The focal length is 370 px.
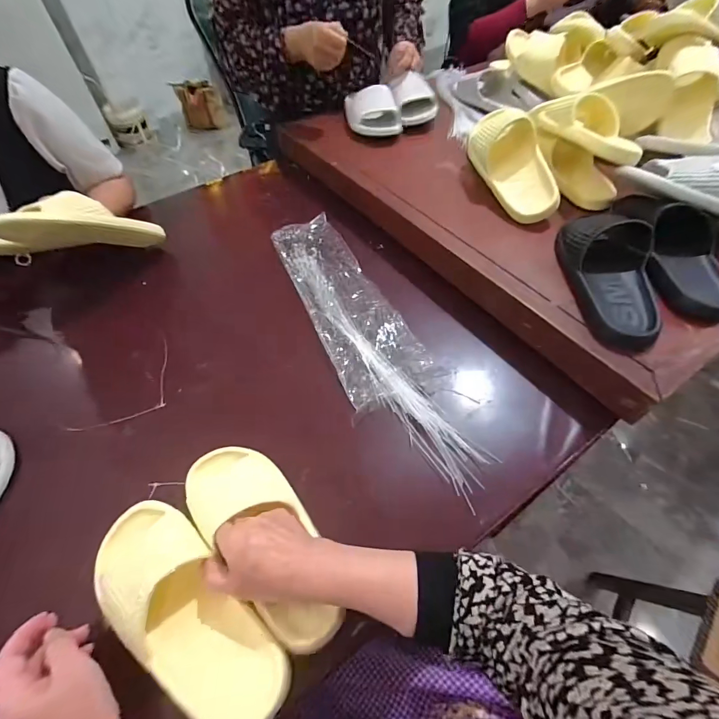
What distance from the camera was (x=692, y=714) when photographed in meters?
0.171

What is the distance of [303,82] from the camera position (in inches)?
36.90

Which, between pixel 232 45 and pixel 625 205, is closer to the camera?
pixel 625 205

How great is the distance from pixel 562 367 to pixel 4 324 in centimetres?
100.2

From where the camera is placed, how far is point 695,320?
1.651ft

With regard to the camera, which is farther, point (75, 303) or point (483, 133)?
point (75, 303)

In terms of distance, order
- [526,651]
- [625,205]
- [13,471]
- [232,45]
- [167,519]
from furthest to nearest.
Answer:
[232,45], [625,205], [13,471], [167,519], [526,651]

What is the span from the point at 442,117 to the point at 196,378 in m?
0.855

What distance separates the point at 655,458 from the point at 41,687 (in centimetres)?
167.8

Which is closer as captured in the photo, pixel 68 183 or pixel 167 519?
pixel 167 519

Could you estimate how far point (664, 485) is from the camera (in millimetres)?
1200

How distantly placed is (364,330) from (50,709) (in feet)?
1.697

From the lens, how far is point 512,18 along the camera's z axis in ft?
3.820

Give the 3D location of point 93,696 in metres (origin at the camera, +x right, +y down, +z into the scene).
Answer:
(-0.230, 0.292, 0.325)

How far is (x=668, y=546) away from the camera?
3.783ft

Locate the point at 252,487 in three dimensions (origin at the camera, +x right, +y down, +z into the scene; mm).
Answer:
(-132, 158, 461)

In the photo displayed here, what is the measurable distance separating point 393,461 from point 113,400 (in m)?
0.412

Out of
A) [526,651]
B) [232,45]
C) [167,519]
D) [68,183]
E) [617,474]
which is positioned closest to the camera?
[526,651]

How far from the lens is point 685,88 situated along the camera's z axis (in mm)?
755

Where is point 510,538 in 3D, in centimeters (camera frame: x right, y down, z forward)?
(45.1, 53.5, 112.1)

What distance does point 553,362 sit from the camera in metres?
0.547

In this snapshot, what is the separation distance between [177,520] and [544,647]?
37.4cm

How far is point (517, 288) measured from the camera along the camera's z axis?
22.47 inches
